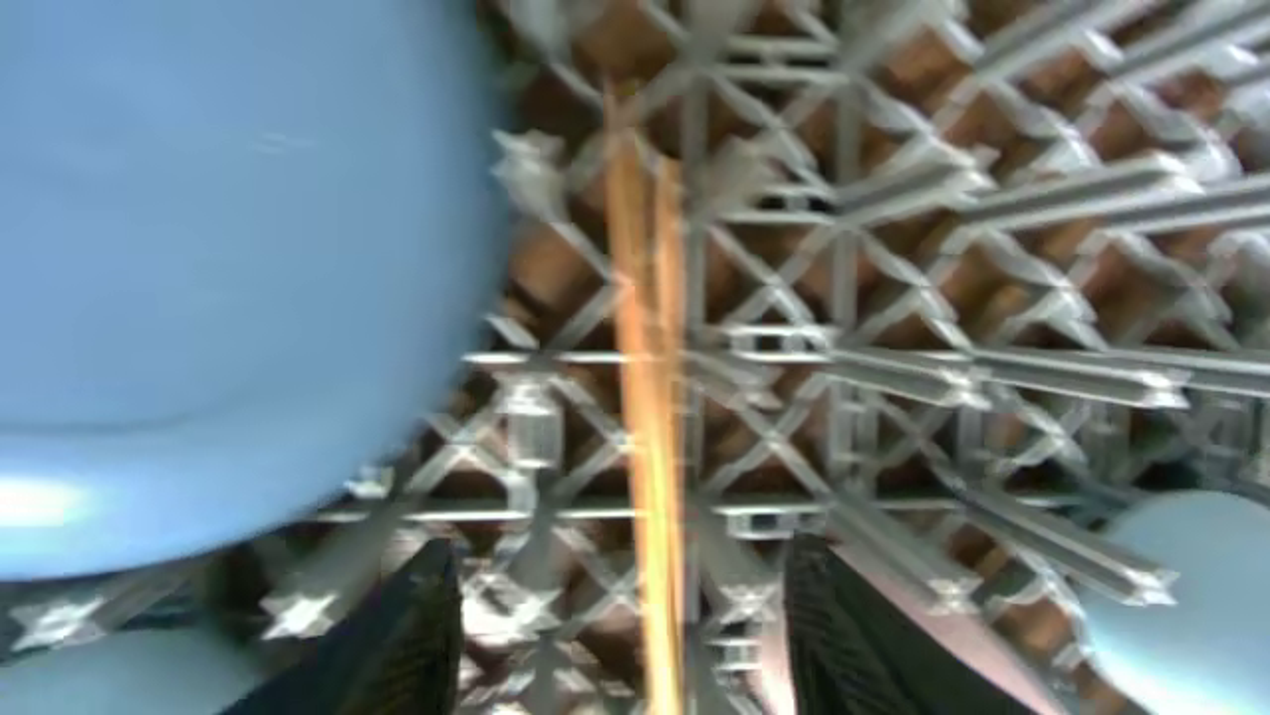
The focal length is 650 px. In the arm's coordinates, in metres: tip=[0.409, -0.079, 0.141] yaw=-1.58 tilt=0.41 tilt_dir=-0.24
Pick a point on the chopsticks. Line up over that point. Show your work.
Chopsticks: pixel (639, 358)
Spot straight below the gripper: (592, 440)
Error right in the image: about 0.017 m
Error up in the image: about 0.029 m
Image right, in the arm's axes = (cos(yaw), sin(yaw)) = (cos(-1.58), sin(-1.58)) = (-0.009, -1.000)
Image up, in the arm's axes = (-sin(yaw), cos(yaw)) = (1.000, -0.009)
Move = error right * image right + error up * image up = 0.017 * (-0.009, -1.000) + 0.029 * (1.000, -0.009) = (0.029, -0.017) m
Goal = tip + move = (0.409, -0.079) + (0.029, -0.017) = (0.438, -0.096) m
Distance to move = sqrt(0.029^2 + (-0.017)^2) = 0.034 m
Lined up before moving (within 0.02 m)? 0.034 >= 0.02, so no
